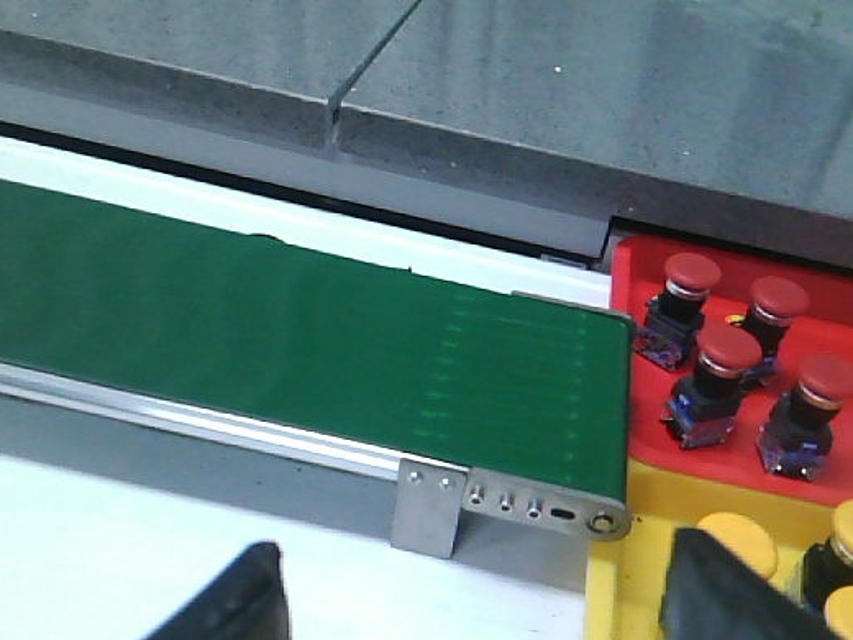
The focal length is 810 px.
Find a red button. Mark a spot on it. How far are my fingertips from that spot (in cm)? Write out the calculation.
Where the fingertips would meet: at (491, 596), depth ≈ 11.7 cm
Red button: at (689, 269), depth ≈ 53.0 cm
Ahead = object depth - fingertip depth = 53.0 - 11.7 = 41.3 cm
Right of the fingertips ≈ 14.0 cm
Down from the fingertips ≈ -10.1 cm
Straight-line distance = sqrt(ahead^2 + right^2 + down^2) = sqrt(41.3^2 + 14.0^2 + (-10.1)^2) = 44.8 cm
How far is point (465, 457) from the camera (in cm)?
39.0
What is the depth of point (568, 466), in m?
0.395
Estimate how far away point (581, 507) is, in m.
0.384
